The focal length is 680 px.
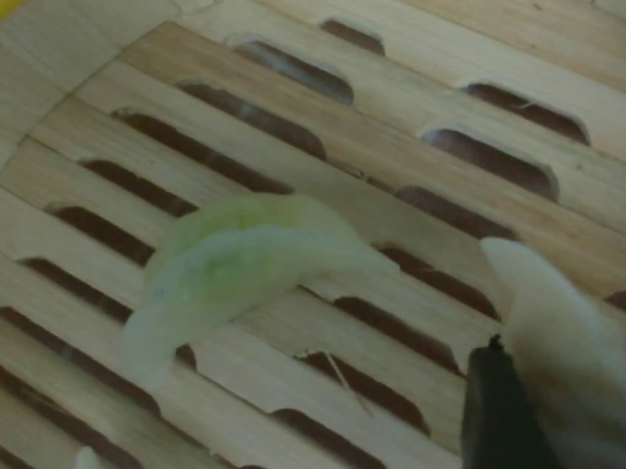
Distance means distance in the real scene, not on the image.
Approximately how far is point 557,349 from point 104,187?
108 mm

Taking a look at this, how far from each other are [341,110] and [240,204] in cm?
3.2

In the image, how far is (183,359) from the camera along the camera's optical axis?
0.499 feet

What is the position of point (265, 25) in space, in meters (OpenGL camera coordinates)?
(-0.011, 0.051, -0.165)

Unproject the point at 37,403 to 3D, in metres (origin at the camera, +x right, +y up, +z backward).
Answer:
(-0.064, -0.039, -0.157)

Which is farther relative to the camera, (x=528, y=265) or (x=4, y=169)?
(x=4, y=169)

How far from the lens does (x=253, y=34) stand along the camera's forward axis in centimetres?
16.4

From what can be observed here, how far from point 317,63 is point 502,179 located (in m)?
0.051

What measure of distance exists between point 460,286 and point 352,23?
6.7 cm

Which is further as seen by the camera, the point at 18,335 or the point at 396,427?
the point at 18,335

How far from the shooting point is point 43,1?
0.463ft

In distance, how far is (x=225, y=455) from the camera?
0.146 meters

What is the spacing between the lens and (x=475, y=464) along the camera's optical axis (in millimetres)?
83

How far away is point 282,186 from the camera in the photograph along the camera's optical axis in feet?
0.509

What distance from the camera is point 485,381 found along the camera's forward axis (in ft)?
0.321

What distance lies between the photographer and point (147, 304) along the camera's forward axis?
15.0cm

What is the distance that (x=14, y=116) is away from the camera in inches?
6.25

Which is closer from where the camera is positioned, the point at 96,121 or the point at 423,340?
the point at 423,340

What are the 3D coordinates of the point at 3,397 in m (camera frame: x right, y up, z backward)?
(-0.072, -0.038, -0.158)

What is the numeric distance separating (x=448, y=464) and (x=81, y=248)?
9.6cm

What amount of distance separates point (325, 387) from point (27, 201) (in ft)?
0.281
